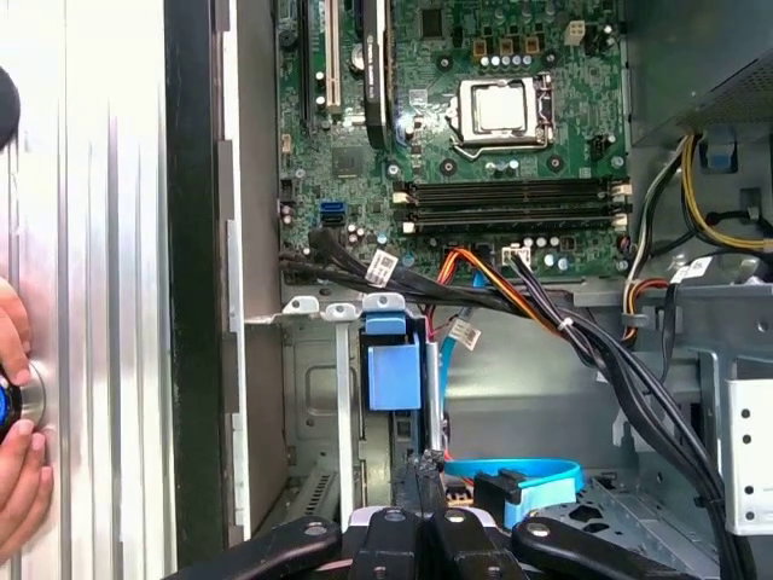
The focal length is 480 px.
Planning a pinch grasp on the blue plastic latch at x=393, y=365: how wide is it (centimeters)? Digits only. 2.1
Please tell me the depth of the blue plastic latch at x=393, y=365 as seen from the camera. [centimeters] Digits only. 19.8
